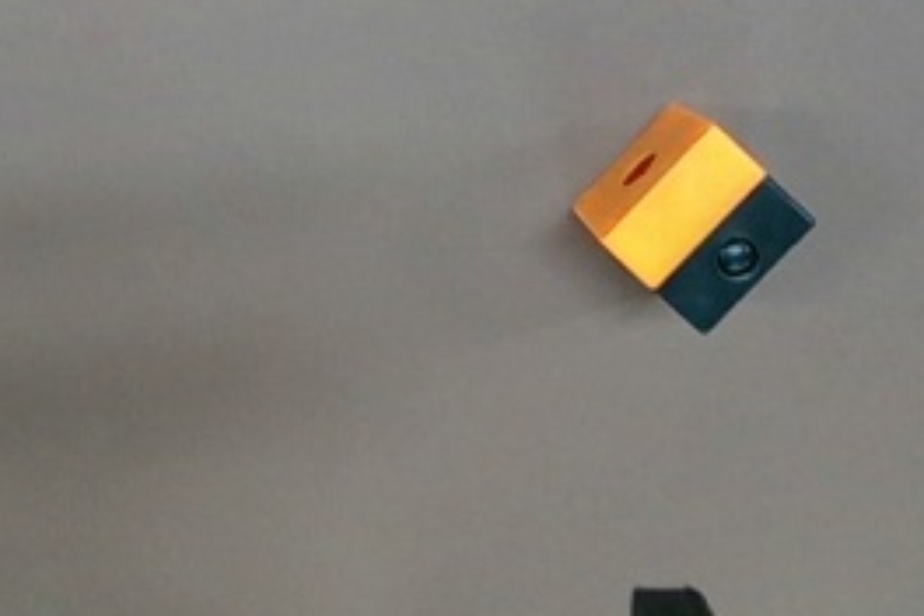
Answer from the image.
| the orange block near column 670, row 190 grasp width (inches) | 2.7 |
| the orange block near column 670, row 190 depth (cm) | 59.0 |
